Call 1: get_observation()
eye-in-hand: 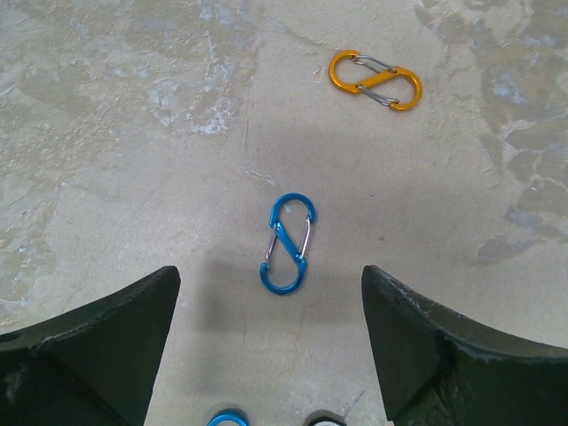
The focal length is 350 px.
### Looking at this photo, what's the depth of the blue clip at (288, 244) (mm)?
176 mm.

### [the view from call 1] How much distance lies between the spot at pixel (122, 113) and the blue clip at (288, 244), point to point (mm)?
111 mm.

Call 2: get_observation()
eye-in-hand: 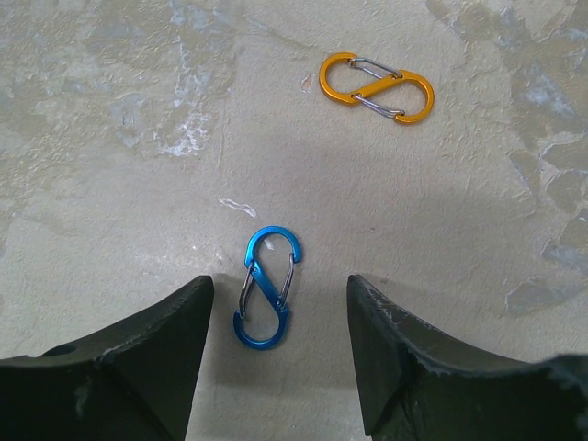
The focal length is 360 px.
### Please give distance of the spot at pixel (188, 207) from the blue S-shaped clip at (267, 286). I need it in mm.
49 mm.

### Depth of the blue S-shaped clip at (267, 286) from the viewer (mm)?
150 mm.

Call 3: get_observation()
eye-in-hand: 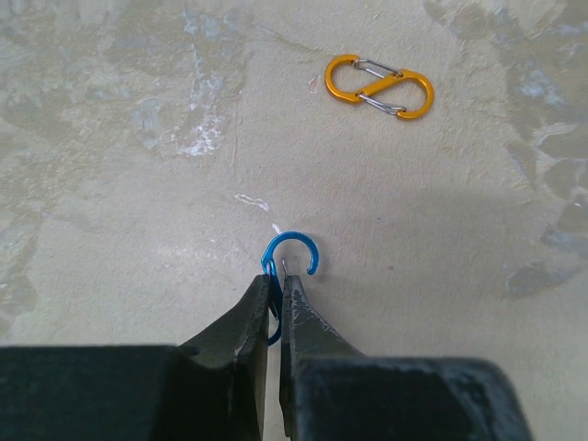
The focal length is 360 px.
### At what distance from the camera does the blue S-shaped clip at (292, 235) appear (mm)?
163 mm.

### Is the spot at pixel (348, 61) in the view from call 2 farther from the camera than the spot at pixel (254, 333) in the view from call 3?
Yes.

